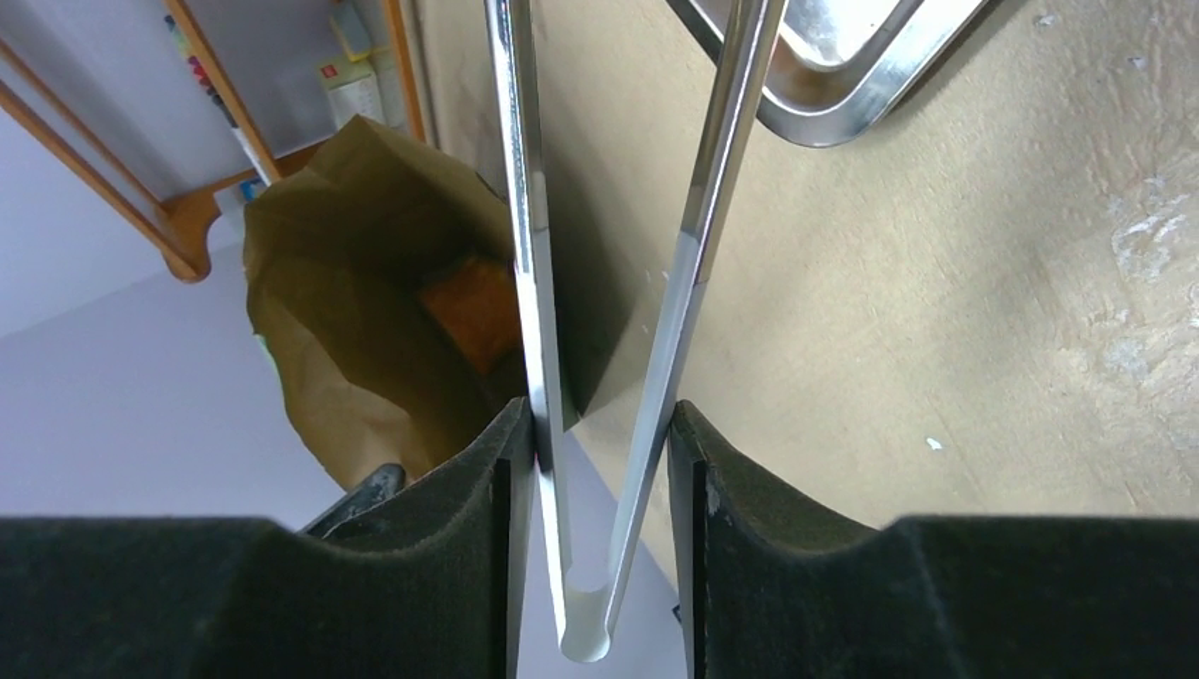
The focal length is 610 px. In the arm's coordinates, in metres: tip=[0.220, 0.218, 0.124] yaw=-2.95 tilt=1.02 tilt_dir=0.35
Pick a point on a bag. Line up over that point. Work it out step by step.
Bag: at (327, 326)
Spot straight below the gripper: (925, 230)
Gap right in the image ≈ -0.196 m
Gap up in the image ≈ -0.160 m
Image right, in the arm's axes = (cos(yaw), sin(yaw)) = (cos(-2.95), sin(-2.95)) = (-0.982, -0.190)
Image up, in the arm's axes = (-sin(yaw), cos(yaw)) = (0.190, -0.982)
Move = gap right × image right + gap up × image up = -0.196 × (-0.982, -0.190) + (-0.160) × (0.190, -0.982) = (0.162, 0.194) m
New position = tip + move = (0.220, 0.218) + (0.162, 0.194) = (0.382, 0.412) m
Length of the move = √(0.162² + 0.194²) = 0.253 m
Already lined up (within 0.02 m)? 0.253 ≥ 0.02, so no
